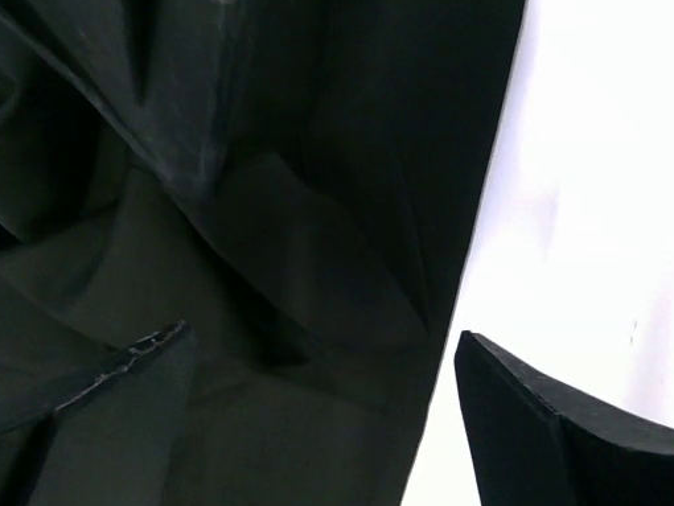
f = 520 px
What distance separates point 272,404 from the camera?
25.8 cm
How far away does point 612,361 sit from the point where this was shot?
24.8 cm
Work out how far point 69,304 is from the camera's viewpoint.
22.8 cm
